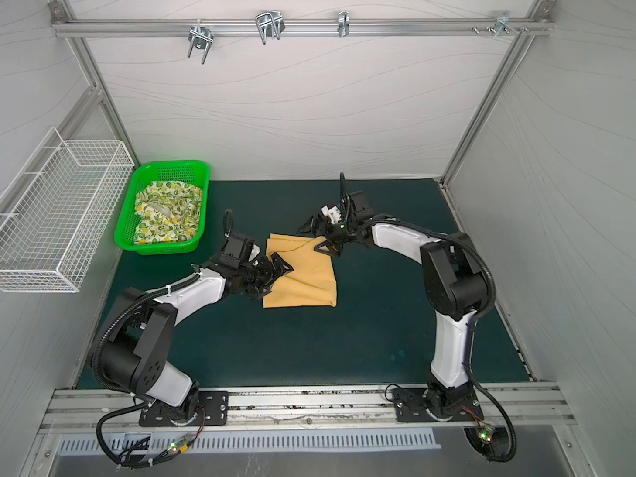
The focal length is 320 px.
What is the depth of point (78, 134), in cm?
84.0
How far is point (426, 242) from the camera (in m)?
0.592
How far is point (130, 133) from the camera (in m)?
1.096
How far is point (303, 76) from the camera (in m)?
0.937
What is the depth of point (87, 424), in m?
0.731
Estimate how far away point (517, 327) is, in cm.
93.0
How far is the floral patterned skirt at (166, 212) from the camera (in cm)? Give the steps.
Physical size ≈ 22.4 cm
Endpoints: (133, 212), (200, 212)
Apparent size = 200 - 133 = 67 px
Depth = focal length * physical size / apparent size = 320 * 22.4 / 67 = 107.0 cm
